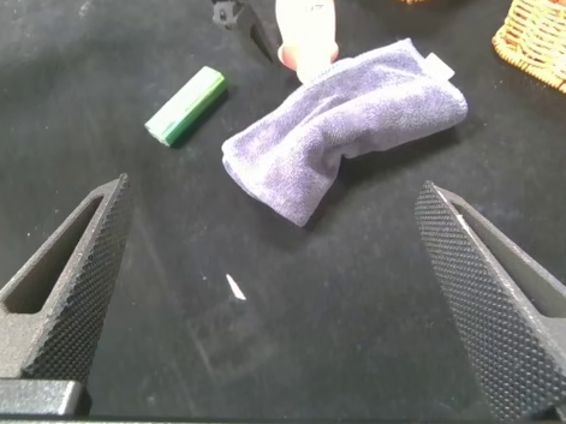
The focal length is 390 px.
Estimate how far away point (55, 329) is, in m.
0.08
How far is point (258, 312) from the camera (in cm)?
26.6
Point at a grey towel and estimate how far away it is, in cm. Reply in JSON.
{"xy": [376, 103], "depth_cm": 26.8}
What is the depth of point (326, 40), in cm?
33.3
